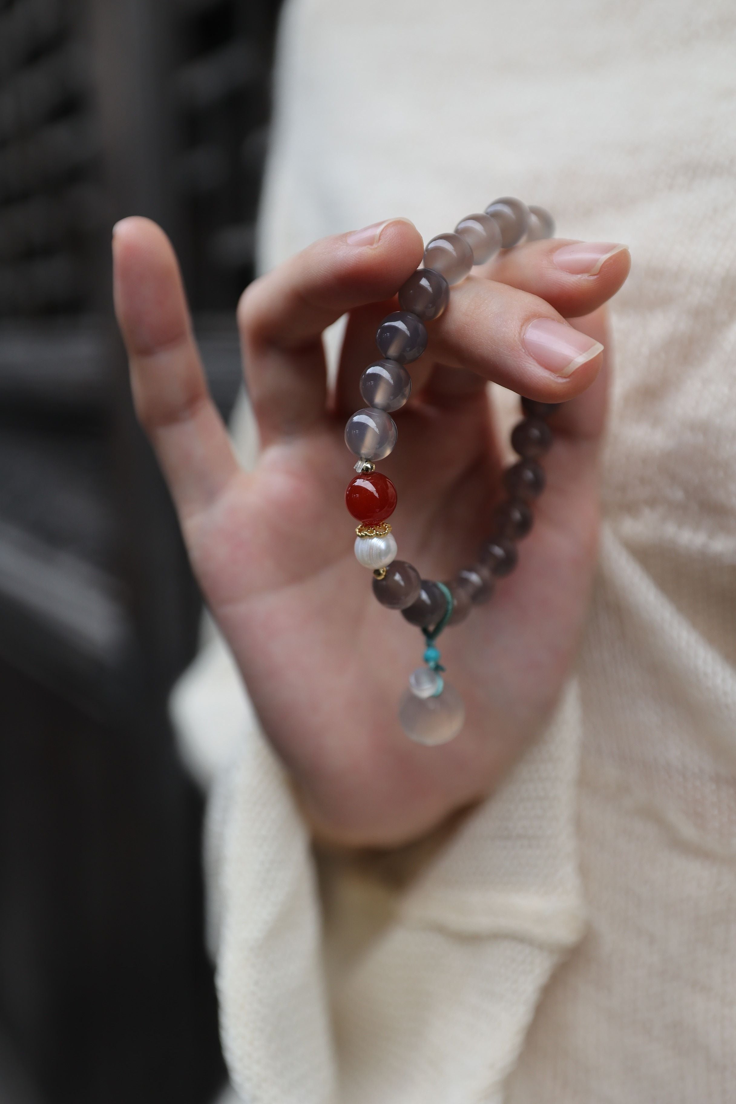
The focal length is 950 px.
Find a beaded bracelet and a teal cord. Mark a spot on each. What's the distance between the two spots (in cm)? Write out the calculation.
Beaded bracelet: at (381, 435), depth ≈ 15.1 cm
Teal cord: at (435, 633), depth ≈ 17.9 cm
Offset in the image plane ≈ 3.6 cm
Depth offset = 17.9 - 15.1 = 2.8 cm
Straight-line distance = √(offset in the image plane² + depth offset²) = √(3.6² + 2.8²) = 4.6 cm
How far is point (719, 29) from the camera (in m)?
0.186
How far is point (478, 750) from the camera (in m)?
0.203
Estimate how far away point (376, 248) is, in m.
0.151
